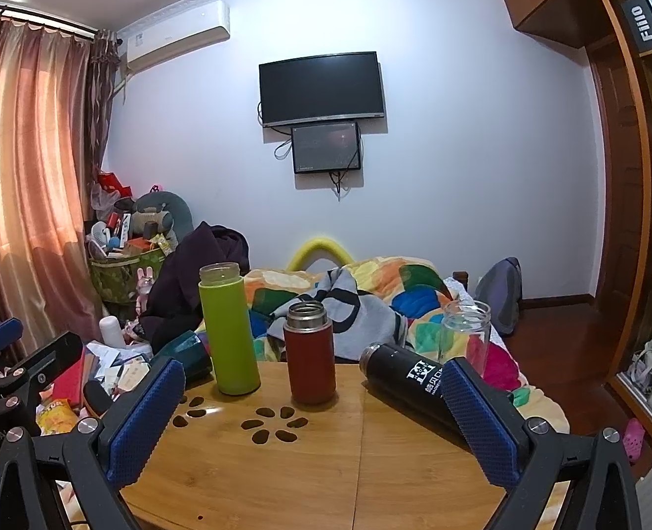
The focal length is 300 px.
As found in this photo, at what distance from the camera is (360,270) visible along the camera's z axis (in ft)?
3.91

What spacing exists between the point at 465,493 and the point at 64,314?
6.690 ft

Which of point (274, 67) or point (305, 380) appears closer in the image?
point (305, 380)

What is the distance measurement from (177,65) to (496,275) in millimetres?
2620

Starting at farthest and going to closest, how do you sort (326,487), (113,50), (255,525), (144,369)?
(113,50) → (144,369) → (326,487) → (255,525)

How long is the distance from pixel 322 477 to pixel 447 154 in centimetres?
188.4

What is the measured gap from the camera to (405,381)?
335 mm

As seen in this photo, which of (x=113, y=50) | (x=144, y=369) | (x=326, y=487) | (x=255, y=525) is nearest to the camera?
(x=255, y=525)

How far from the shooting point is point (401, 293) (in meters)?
0.97

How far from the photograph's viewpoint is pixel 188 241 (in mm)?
1108

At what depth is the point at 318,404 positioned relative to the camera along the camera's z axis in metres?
0.37

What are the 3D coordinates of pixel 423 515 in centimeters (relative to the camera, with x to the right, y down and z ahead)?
(8.9, 21.5, 18.8)

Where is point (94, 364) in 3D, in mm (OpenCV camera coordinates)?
(-714, 303, 708)

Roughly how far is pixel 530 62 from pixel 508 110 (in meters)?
0.51

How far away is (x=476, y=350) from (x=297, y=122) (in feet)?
5.63

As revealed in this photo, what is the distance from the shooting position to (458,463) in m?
0.24

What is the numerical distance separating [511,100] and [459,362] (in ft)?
7.24

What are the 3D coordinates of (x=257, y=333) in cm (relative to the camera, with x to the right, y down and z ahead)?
(-19.7, 19.7, 84.7)

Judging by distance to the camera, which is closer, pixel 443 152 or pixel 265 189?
pixel 443 152

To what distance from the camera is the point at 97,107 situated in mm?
1619

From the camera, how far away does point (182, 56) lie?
167.7cm

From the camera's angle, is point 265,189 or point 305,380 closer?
point 305,380

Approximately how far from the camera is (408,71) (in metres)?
1.59
